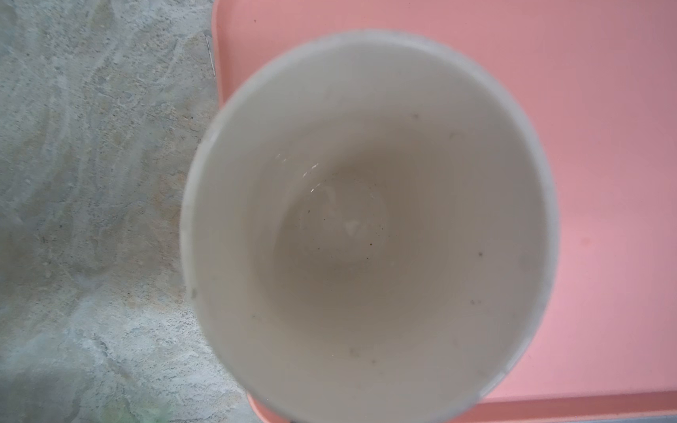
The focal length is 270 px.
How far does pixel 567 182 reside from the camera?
17.4cm

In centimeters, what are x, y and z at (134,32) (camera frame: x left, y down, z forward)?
(12.7, -10.4, 17.2)

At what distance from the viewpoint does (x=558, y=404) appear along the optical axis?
174 mm

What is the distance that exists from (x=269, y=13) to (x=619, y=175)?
0.239 m

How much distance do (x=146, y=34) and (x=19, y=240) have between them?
0.504 ft

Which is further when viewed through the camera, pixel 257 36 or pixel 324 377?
pixel 257 36

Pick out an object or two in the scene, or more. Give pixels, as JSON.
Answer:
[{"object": "yellow-green cup", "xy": [363, 231]}]

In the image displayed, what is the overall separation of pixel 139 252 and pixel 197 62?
4.78 inches

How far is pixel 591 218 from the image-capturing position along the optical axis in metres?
0.175

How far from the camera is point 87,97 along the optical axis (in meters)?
0.173

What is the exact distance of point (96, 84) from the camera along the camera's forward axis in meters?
0.173

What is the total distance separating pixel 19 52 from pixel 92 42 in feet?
0.154

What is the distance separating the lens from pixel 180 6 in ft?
0.563

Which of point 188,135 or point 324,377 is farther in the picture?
point 188,135

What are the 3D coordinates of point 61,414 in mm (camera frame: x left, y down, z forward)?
(198, 135, 178)

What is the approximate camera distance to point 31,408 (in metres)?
0.178

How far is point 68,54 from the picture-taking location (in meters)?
0.172
